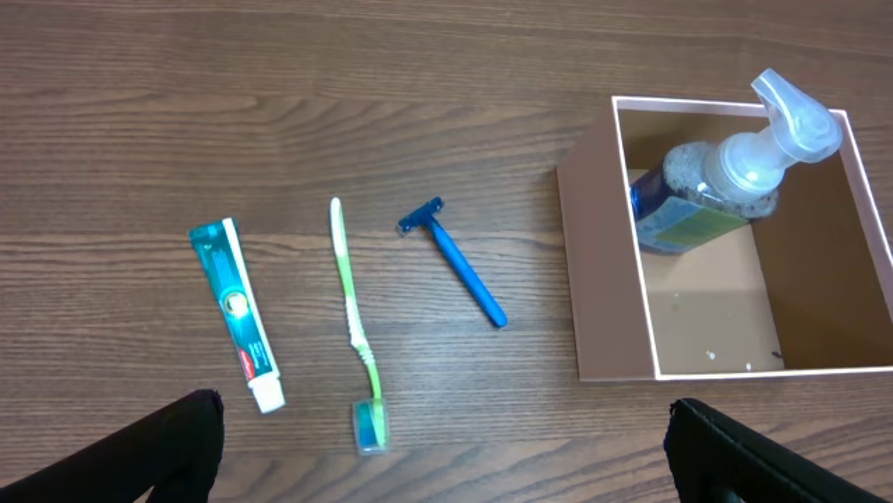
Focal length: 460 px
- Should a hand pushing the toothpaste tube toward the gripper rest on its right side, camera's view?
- No
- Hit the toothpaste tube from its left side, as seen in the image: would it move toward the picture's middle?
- Yes
